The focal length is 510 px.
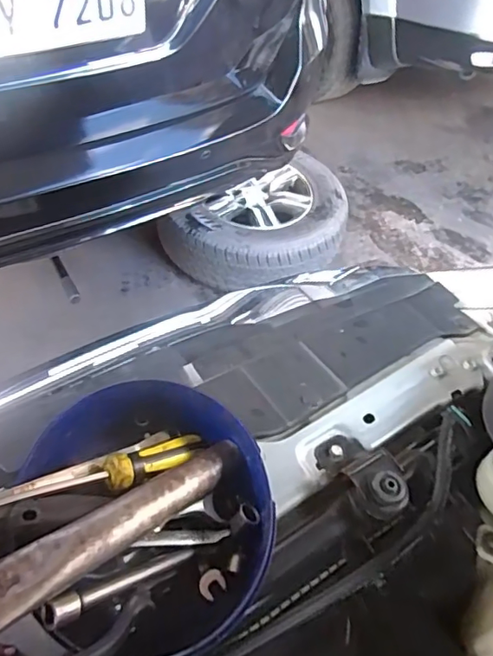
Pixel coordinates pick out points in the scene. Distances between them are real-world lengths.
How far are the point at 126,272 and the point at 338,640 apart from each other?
1.59 m

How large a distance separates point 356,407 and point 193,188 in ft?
2.73

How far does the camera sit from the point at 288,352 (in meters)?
0.62

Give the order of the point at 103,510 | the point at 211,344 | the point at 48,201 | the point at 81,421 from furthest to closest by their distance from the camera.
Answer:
the point at 48,201 → the point at 211,344 → the point at 81,421 → the point at 103,510

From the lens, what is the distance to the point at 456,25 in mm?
2016

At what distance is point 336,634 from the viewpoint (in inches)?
19.13

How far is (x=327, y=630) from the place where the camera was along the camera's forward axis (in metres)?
0.49

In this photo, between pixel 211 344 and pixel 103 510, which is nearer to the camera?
pixel 103 510

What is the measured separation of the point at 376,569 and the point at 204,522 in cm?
14.6

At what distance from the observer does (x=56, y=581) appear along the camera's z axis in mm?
337

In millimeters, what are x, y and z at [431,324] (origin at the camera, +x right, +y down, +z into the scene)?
(215, -15, 663)

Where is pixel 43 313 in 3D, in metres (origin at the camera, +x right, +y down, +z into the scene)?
(-0.759, -0.062, 1.805)

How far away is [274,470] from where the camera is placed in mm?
528

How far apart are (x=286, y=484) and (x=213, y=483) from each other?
9.7 cm

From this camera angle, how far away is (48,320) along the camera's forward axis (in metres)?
1.81

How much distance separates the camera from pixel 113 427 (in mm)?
485

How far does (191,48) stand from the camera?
5.595ft

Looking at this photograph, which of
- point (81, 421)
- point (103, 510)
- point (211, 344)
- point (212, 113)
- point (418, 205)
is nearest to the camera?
point (103, 510)

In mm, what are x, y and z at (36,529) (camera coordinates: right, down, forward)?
(-151, 137, 368)

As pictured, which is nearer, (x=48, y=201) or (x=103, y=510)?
(x=103, y=510)

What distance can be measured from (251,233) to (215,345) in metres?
1.20

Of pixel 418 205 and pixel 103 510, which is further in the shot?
pixel 418 205

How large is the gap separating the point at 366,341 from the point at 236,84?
976 millimetres
